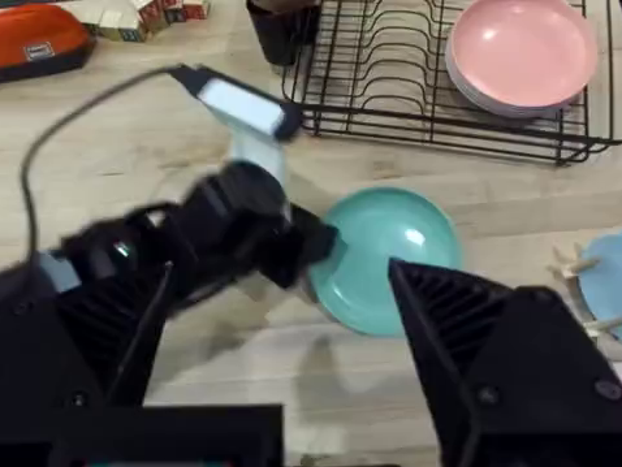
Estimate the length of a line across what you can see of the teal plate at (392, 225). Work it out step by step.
Actual span ≈ 17.1 cm
Opposite edges: (333, 314), (426, 200)
Apparent span = √((426 - 333)² + (314 - 200)²) = 147 px
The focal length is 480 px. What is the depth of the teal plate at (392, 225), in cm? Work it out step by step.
Depth = focal length · actual span / apparent span = 480 · 17.1 / 147 = 55.8 cm
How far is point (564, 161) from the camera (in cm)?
60.6
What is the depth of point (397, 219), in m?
0.569
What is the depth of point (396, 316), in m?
0.550
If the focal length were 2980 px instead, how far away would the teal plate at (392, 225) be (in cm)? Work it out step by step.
Depth = focal length · actual span / apparent span = 2980 · 17.1 / 147 = 346.7 cm
